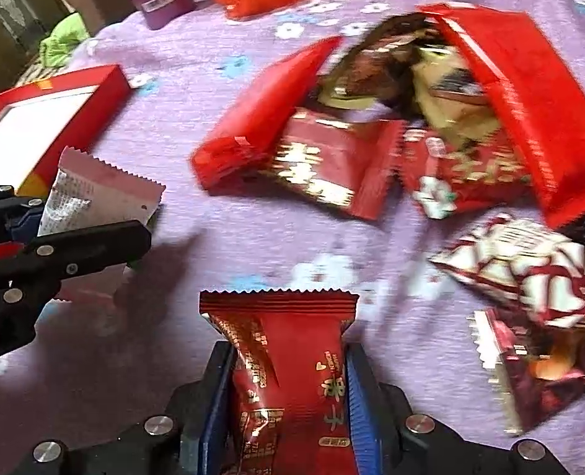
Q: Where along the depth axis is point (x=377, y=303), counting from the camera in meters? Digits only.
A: 0.14
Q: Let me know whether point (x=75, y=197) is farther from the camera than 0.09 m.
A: yep
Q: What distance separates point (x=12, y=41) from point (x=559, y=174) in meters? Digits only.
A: 3.53
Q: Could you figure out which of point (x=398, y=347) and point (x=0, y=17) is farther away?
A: point (x=0, y=17)
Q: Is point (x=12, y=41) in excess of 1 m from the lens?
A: yep
